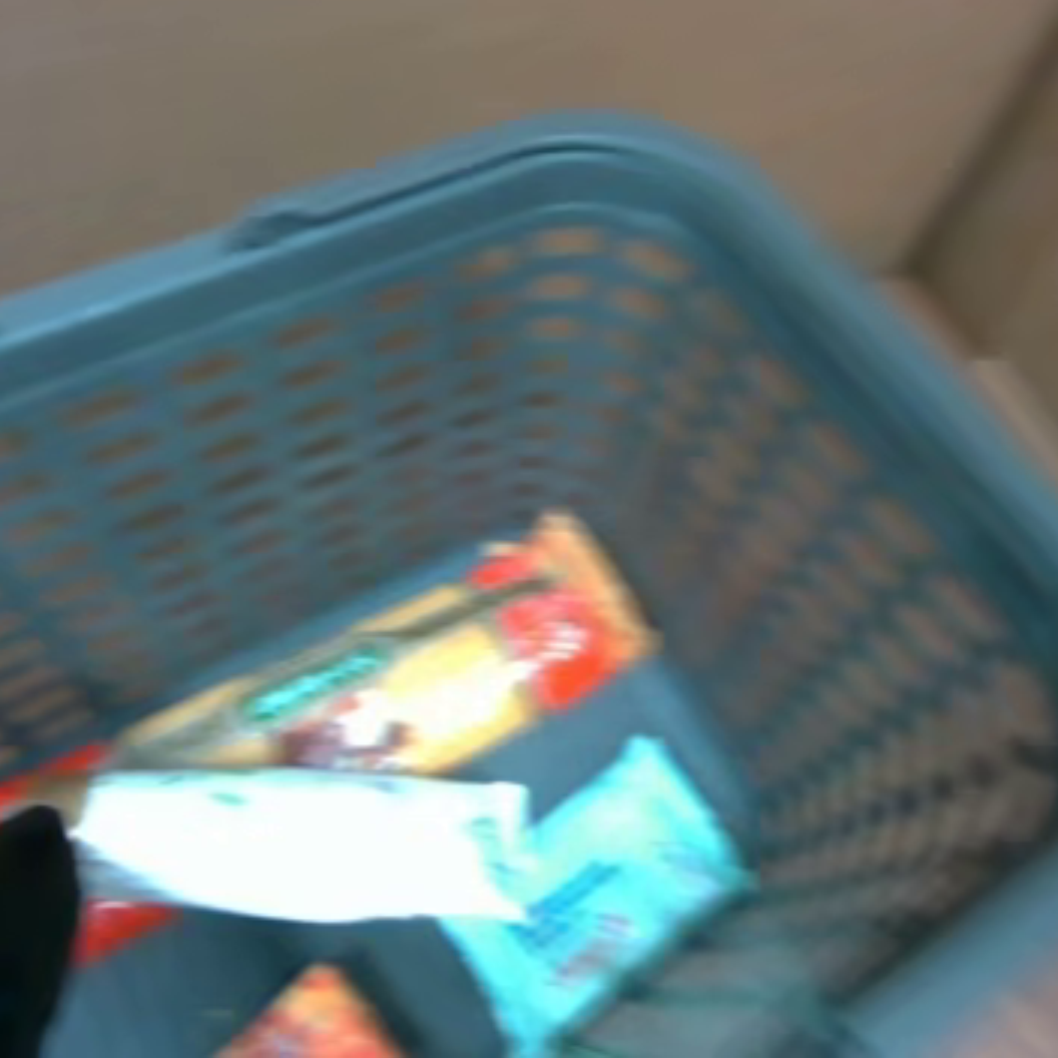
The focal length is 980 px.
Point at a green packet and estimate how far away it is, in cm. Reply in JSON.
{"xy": [638, 867], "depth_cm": 45.8}
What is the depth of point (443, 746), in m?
0.468
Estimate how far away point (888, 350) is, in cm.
31.9
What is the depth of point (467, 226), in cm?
34.7
